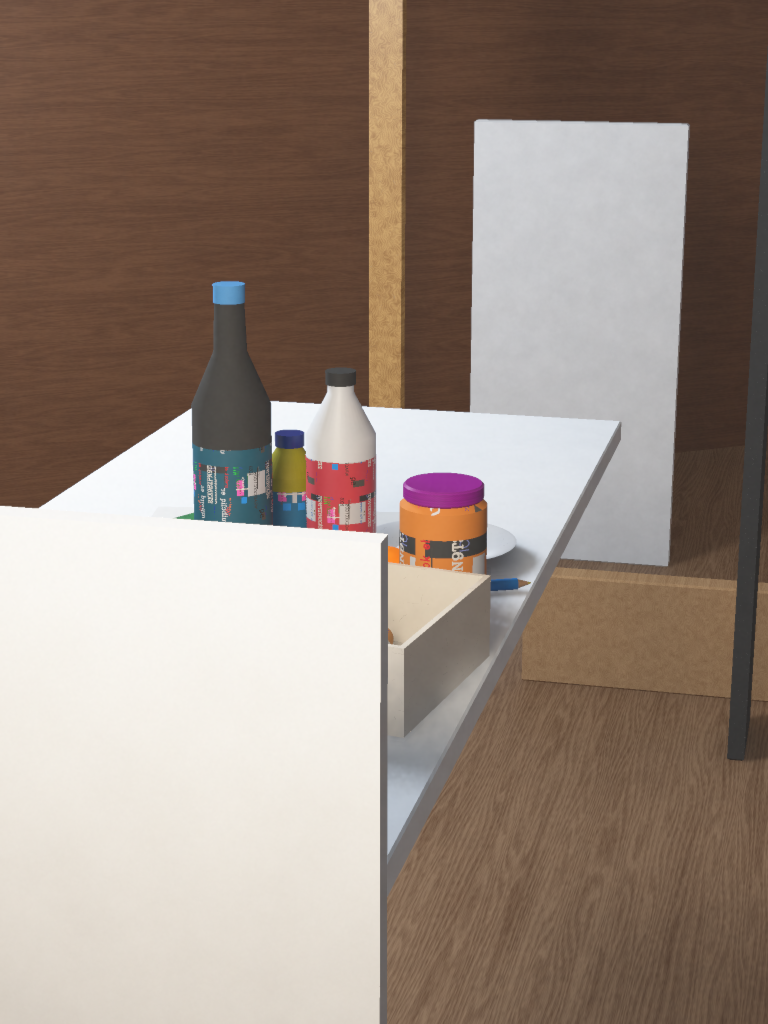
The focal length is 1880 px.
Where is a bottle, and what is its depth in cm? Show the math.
Pixel: (341, 460)
Edges: (306, 450), (375, 450)
Size in pixels = 375 - 306 = 69 px
Actual size ~ 6.7 cm
Depth = focal length * actual size / size in pixels = 1880 * 6.7 / 69 = 182.6 cm
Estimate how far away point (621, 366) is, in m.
4.408
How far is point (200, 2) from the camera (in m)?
4.695
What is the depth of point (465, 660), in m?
1.601
